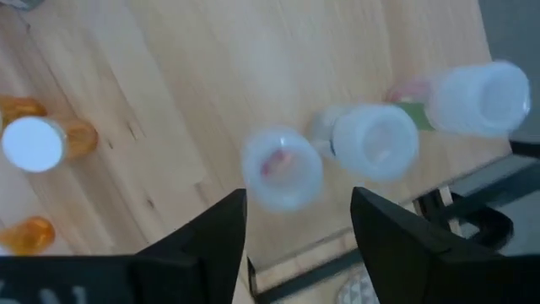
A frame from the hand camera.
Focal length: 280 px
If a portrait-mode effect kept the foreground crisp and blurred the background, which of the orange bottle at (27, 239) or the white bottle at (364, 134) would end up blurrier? the orange bottle
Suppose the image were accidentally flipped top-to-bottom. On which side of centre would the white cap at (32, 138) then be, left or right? left
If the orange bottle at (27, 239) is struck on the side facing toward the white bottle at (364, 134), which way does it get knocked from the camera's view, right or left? left
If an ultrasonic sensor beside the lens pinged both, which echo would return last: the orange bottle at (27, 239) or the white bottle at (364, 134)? the orange bottle
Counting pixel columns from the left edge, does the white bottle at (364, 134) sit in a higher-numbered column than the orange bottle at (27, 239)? yes
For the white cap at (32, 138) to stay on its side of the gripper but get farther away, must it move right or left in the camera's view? left
